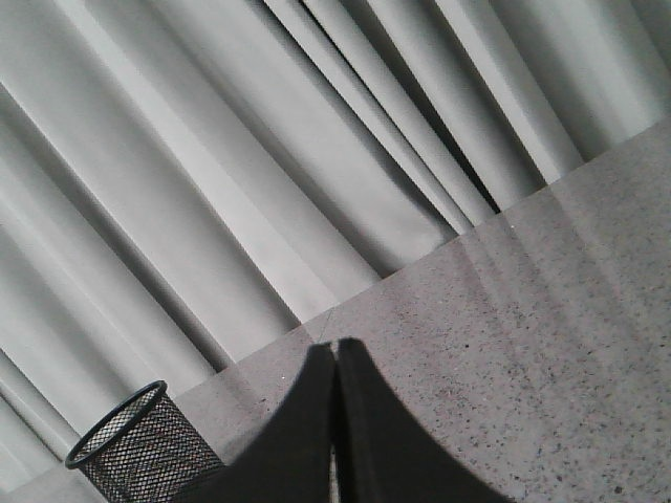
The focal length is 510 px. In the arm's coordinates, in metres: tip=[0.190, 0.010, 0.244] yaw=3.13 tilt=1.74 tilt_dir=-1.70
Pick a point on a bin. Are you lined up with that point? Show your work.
Bin: at (142, 452)
Going straight down, the gripper lands: below the picture
Gap right in the picture: about -0.219 m
Gap up in the picture: about 0.249 m
Picture right, in the arm's axes = (cos(yaw), sin(yaw)) = (cos(3.13), sin(3.13)) = (-1.000, 0.012)
Picture up, in the arm's axes = (-sin(yaw), cos(yaw)) = (-0.012, -1.000)
Move = gap right * picture right + gap up * picture up = -0.219 * (-1.000, 0.012) + 0.249 * (-0.012, -1.000) = (0.216, -0.252) m
Target = tip + move = (0.190, 0.010) + (0.216, -0.252) = (0.406, -0.242) m
Distance to move = sqrt(0.216^2 + (-0.252)^2) = 0.332 m
Lined up (within 0.02 m)? 0.332 >= 0.02, so no
